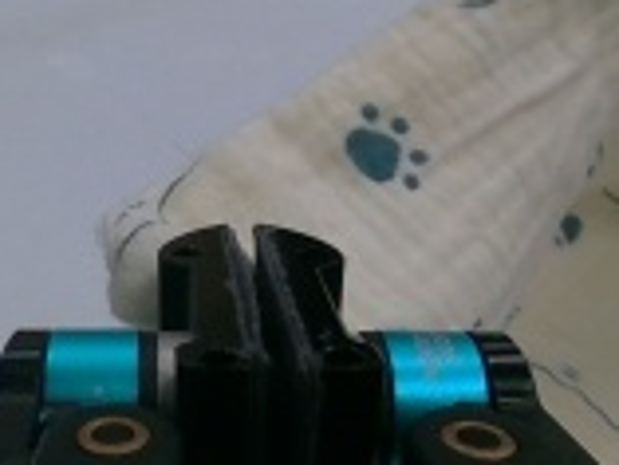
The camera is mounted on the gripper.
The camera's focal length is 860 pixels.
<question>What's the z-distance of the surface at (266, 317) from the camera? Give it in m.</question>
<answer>0.091 meters</answer>
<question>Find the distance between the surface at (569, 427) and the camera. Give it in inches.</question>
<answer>9.4 inches</answer>
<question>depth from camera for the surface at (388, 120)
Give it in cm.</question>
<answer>17.8 centimeters</answer>
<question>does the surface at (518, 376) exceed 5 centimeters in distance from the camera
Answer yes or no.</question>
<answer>yes</answer>
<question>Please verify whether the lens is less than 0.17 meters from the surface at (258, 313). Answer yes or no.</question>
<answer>yes</answer>
